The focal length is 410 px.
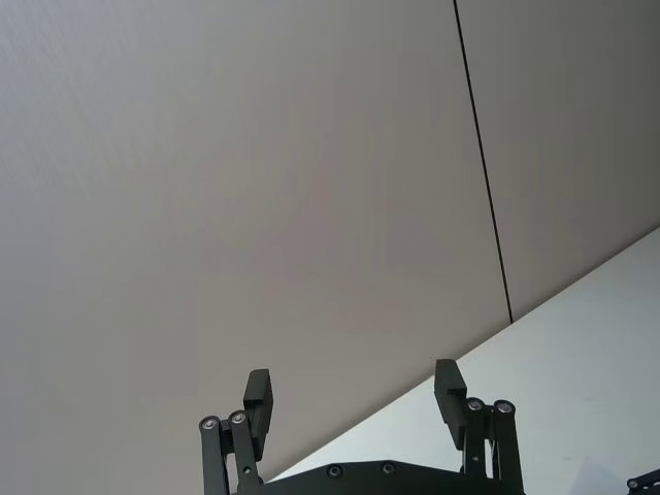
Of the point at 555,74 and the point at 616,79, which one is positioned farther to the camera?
the point at 616,79

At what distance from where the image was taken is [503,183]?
20.57 inches

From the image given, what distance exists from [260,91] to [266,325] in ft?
0.73

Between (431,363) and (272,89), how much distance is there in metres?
0.37

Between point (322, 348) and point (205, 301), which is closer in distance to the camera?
point (205, 301)

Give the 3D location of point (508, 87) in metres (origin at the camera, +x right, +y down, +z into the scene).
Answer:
(0.225, -0.203, 0.503)

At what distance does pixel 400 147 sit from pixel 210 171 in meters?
0.21

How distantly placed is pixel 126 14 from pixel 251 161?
147 mm

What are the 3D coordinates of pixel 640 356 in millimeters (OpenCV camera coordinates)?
(300, 103, 386)

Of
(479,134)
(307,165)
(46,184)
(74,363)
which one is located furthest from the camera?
(479,134)

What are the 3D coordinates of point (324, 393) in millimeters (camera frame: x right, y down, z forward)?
(-5, 158, 445)

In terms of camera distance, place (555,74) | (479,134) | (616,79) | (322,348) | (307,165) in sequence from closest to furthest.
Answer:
1. (307,165)
2. (322,348)
3. (479,134)
4. (555,74)
5. (616,79)

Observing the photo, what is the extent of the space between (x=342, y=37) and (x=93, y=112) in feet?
0.78

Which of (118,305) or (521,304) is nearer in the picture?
(118,305)

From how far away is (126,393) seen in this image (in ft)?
1.16

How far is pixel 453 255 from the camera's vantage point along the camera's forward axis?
0.50 m

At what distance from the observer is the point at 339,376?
451 mm

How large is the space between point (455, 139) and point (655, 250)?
34.4 cm

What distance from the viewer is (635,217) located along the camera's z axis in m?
0.67

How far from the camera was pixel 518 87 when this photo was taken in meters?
0.51

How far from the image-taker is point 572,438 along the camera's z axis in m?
0.32

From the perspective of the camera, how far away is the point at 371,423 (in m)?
0.43

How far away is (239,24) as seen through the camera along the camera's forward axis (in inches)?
13.83
